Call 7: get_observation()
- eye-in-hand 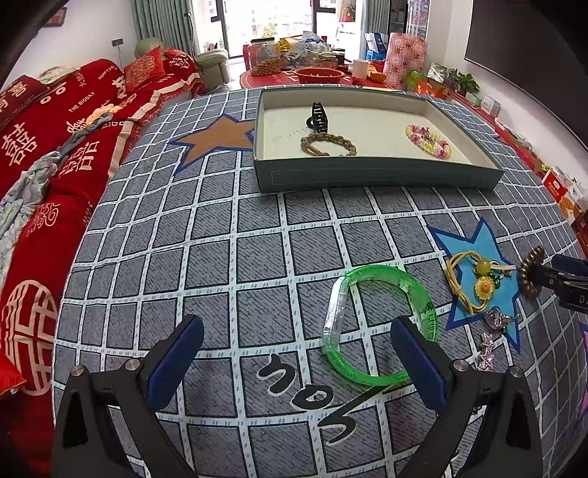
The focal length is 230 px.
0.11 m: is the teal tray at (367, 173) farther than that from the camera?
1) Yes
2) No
1) Yes
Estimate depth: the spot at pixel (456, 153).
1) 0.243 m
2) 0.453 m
1) 0.243 m
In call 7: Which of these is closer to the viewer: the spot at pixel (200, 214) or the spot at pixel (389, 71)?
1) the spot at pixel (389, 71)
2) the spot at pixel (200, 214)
2) the spot at pixel (200, 214)
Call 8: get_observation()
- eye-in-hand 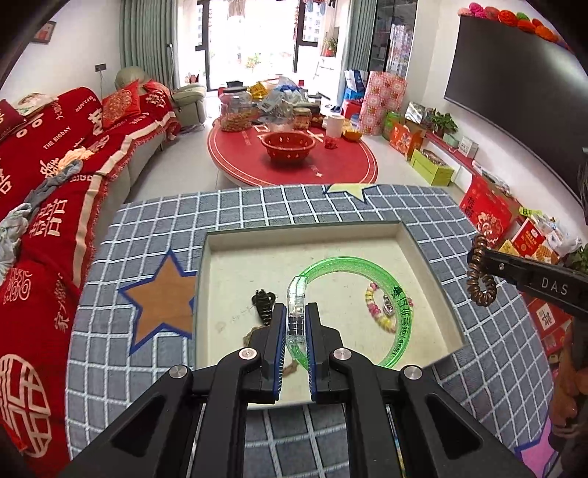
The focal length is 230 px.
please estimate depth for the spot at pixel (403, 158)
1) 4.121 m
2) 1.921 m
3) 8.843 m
2) 1.921 m
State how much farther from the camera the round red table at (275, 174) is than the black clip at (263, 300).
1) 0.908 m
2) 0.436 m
2) 0.436 m
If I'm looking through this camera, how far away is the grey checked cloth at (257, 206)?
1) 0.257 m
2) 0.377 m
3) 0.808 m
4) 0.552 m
2) 0.377 m
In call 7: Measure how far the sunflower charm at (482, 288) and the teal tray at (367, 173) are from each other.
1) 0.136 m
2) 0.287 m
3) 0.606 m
1) 0.136 m
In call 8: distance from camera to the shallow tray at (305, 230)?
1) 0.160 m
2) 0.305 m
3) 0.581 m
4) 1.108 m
2) 0.305 m
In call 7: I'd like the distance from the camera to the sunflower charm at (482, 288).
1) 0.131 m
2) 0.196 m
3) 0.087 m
1) 0.131 m
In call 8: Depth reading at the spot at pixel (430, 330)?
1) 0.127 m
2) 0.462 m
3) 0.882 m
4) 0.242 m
4) 0.242 m
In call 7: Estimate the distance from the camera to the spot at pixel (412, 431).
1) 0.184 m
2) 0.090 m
2) 0.090 m
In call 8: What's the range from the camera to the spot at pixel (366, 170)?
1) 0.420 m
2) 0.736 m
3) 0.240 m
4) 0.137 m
2) 0.736 m
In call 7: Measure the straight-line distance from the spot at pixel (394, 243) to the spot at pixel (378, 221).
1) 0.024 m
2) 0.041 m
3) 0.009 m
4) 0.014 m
1) 0.024 m
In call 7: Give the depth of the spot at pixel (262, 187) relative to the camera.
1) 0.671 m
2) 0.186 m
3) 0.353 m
2) 0.186 m
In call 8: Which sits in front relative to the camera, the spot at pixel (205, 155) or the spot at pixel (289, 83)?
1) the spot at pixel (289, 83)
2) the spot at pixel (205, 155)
1) the spot at pixel (289, 83)
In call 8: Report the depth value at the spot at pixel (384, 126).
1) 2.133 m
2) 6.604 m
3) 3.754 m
1) 2.133 m
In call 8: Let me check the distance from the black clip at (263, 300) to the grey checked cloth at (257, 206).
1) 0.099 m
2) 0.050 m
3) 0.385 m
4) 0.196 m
4) 0.196 m
